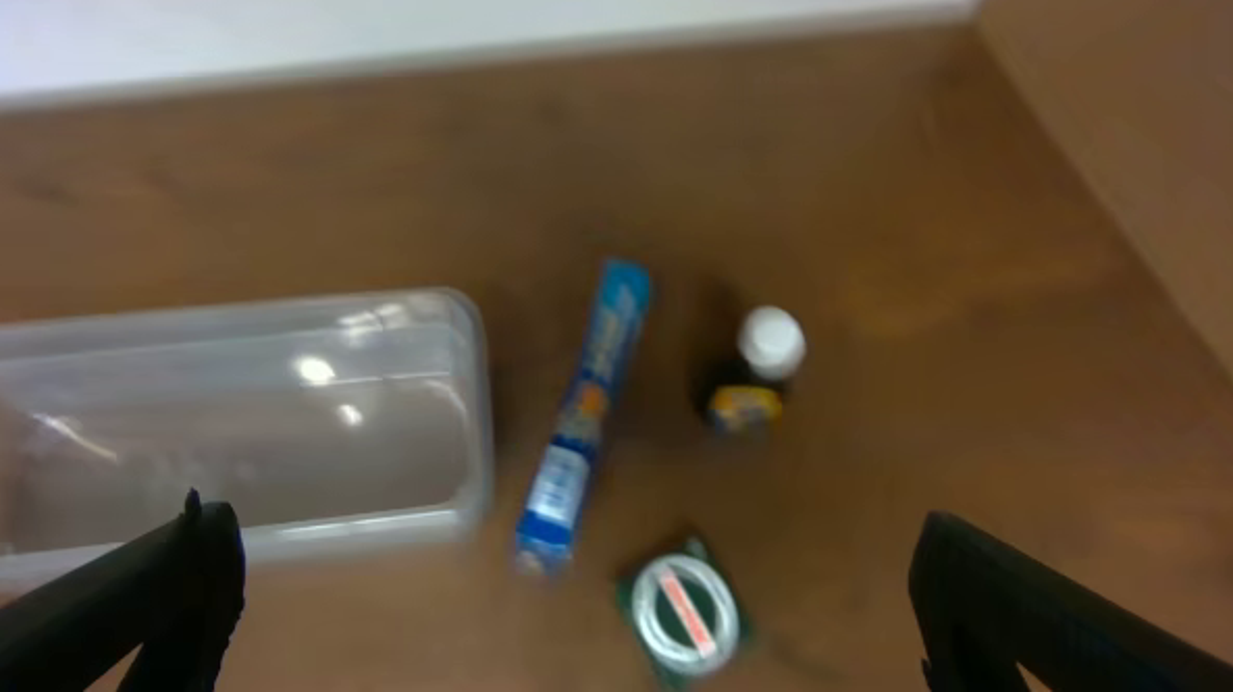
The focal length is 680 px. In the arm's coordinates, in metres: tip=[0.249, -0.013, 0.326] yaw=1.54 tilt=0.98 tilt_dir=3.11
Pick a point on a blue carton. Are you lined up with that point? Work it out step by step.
Blue carton: at (547, 524)
Going straight down, the gripper lands at: (568, 690)
Offset right in the picture: about -0.011 m
Offset up in the picture: about 0.067 m
Picture right, in the arm's axes = (cos(yaw), sin(yaw)) = (cos(1.54), sin(1.54)) = (0.031, 1.000)
Picture up, in the arm's axes = (-sin(yaw), cos(yaw)) = (-1.000, 0.031)
Move = offset right * picture right + offset up * picture up = -0.011 * (0.031, 1.000) + 0.067 * (-1.000, 0.031) = (-0.067, -0.009) m
Goal = tip + move = (0.249, -0.013) + (-0.067, -0.009) = (0.182, -0.022) m
Distance to move = sqrt((-0.067)^2 + (-0.009)^2) = 0.068 m
Lined up (within 0.02 m)? 0.068 >= 0.02, so no
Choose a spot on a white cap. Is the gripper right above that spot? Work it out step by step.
White cap: at (770, 331)
Going straight down, the gripper lands at: (568, 690)
Offset right in the picture: about 0.110 m
Offset up in the picture: about 0.172 m
Picture right, in the arm's axes = (cos(yaw), sin(yaw)) = (cos(1.54), sin(1.54)) = (0.031, 1.000)
Picture up, in the arm's axes = (-sin(yaw), cos(yaw)) = (-1.000, 0.031)
Move = offset right * picture right + offset up * picture up = 0.110 * (0.031, 1.000) + 0.172 * (-1.000, 0.031) = (-0.169, 0.115) m
Goal = tip + move = (0.249, -0.013) + (-0.169, 0.115) = (0.080, 0.102) m
Distance to move = sqrt((-0.169)^2 + 0.115^2) = 0.204 m
Lined up (within 0.02 m)? 0.204 >= 0.02, so no
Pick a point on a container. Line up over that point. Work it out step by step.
Container: at (294, 404)
Going straight down, the gripper lands at: (568, 690)
Offset right in the picture: about -0.192 m
Offset up in the picture: about 0.170 m
Picture right, in the arm's axes = (cos(yaw), sin(yaw)) = (cos(1.54), sin(1.54)) = (0.031, 1.000)
Picture up, in the arm's axes = (-sin(yaw), cos(yaw)) = (-1.000, 0.031)
Move = offset right * picture right + offset up * picture up = -0.192 * (0.031, 1.000) + 0.170 * (-1.000, 0.031) = (-0.176, -0.187) m
Goal = tip + move = (0.249, -0.013) + (-0.176, -0.187) = (0.073, -0.200) m
Distance to move = sqrt((-0.176)^2 + (-0.187)^2) = 0.257 m
Lined up before the move (within 0.02 m)? 0.257 >= 0.02, so no
